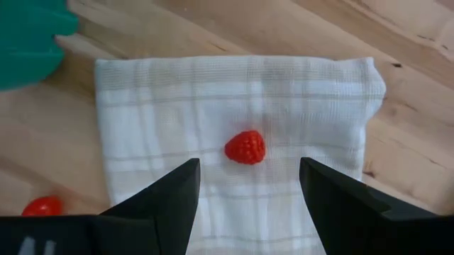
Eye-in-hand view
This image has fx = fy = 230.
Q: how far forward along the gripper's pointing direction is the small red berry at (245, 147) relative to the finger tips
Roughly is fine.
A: The small red berry at (245, 147): 4 centimetres.
